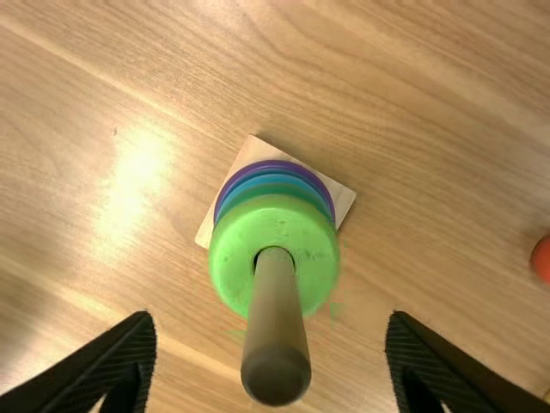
> Tell me the distance from the camera to point (523, 189). Report lengths in mm. Digits only.
241
> Between point (323, 127) and point (94, 194), how far is it (mm)? Digits only.
175
> Estimate the camera's range to point (94, 194). Report lengths in mm. Digits only.
247
